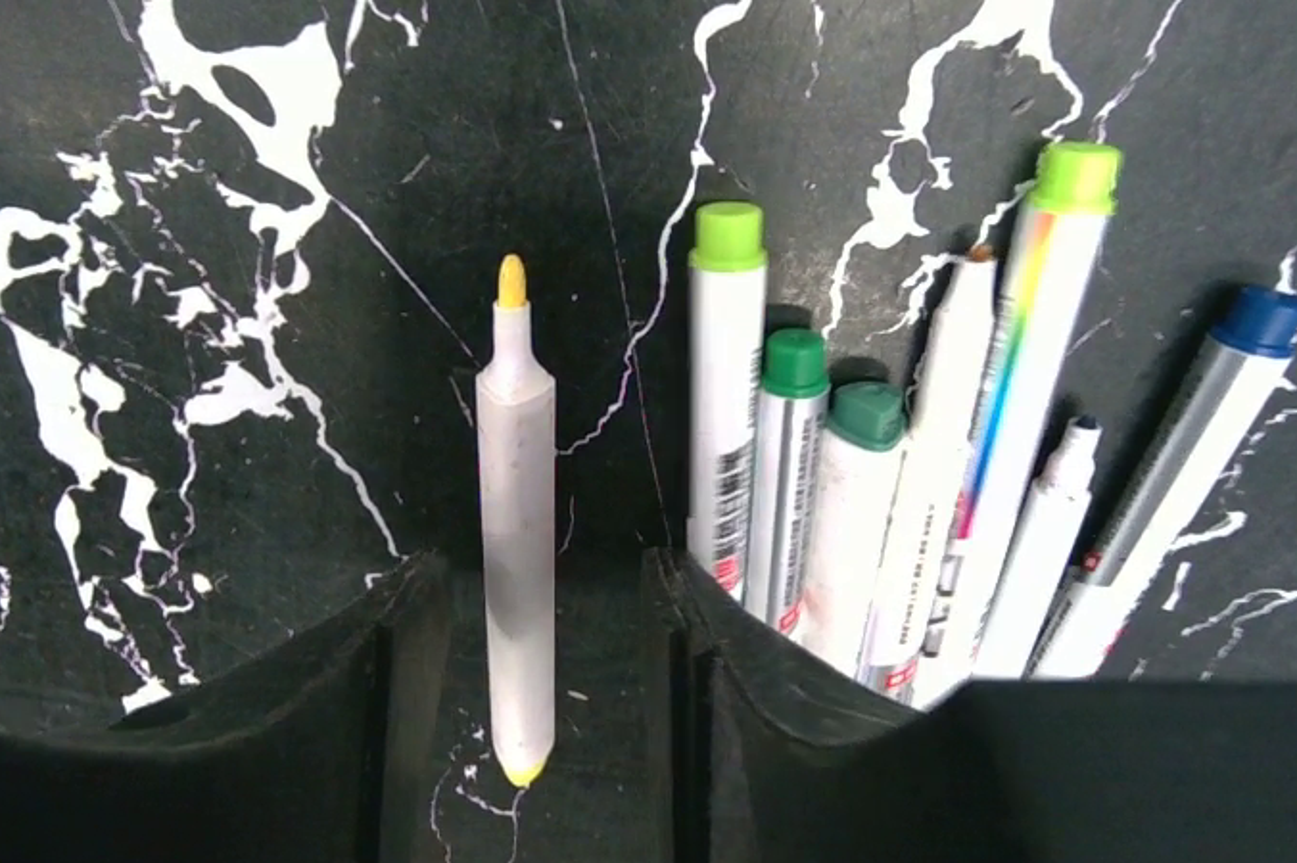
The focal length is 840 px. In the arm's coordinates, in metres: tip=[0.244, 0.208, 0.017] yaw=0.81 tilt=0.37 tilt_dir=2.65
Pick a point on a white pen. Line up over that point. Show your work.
White pen: pixel (1060, 493)
Going straight down, the gripper lands at: (544, 564)
Gap right in the picture ≈ 0.086 m
Gap up in the picture ≈ 0.018 m
Picture right, in the arm's axes = (cos(yaw), sin(yaw)) = (cos(0.81), sin(0.81)) = (0.689, 0.724)
Picture up, in the arm's axes = (-sin(yaw), cos(yaw)) = (-0.724, 0.689)
Move = gap right * picture right + gap up * picture up = 0.086 * (0.689, 0.724) + 0.018 * (-0.724, 0.689) = (0.046, 0.075) m
New position = tip + move = (0.244, 0.208) + (0.046, 0.075) = (0.290, 0.283) m
Length of the move = sqrt(0.046^2 + 0.075^2) = 0.088 m
Lined up before the move (within 0.02 m)? 0.088 >= 0.02, so no
